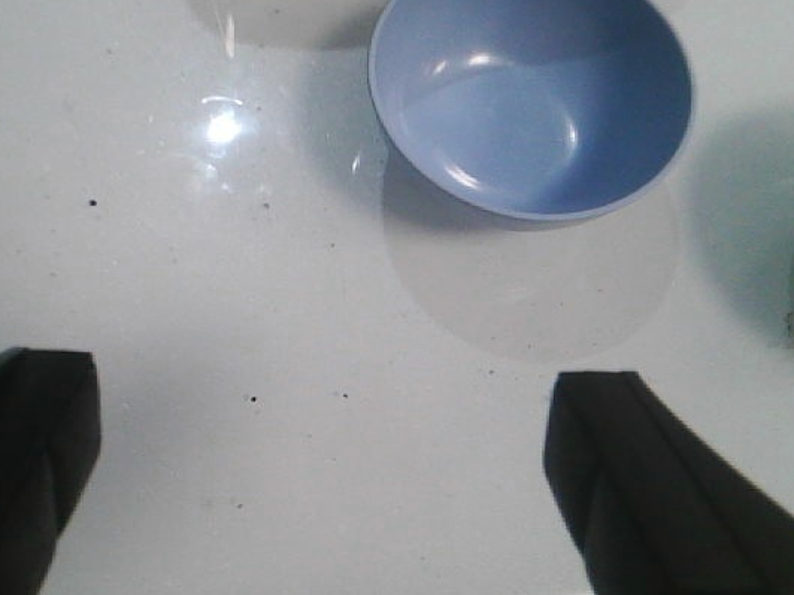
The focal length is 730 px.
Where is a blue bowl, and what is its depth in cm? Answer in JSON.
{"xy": [530, 82], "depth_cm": 35.7}
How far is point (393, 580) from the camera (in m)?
0.28
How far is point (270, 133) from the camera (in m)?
0.35
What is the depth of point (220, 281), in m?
0.32
